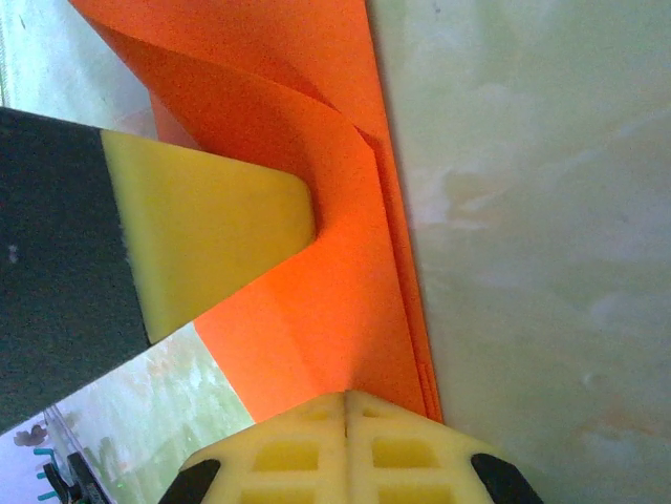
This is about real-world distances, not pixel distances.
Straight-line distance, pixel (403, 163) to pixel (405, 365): 1.5 inches.
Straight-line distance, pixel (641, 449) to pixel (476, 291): 1.2 inches.
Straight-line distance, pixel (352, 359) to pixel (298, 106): 2.2 inches.
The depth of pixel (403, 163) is 2.9 inches.
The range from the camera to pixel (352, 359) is 3.6 inches.
